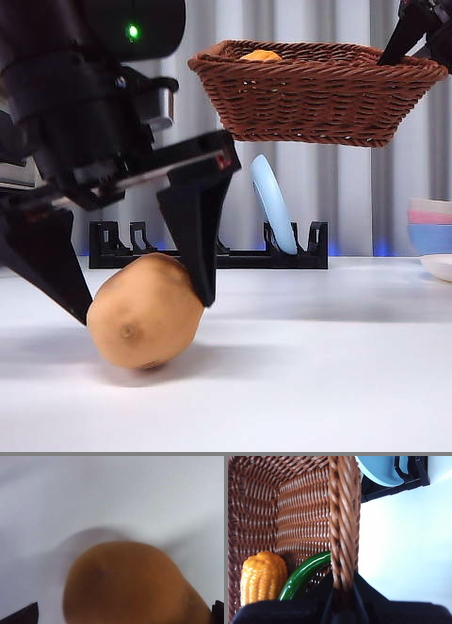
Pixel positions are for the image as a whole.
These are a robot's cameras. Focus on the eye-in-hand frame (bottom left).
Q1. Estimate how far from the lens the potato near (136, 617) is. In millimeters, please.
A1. 99 mm

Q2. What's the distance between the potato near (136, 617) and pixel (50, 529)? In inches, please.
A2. 3.2 in

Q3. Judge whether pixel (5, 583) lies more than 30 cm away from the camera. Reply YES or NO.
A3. NO

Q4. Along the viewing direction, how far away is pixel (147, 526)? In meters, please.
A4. 0.164 m

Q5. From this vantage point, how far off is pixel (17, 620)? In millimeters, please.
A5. 107 mm

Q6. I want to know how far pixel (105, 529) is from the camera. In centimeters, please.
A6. 16.0 cm

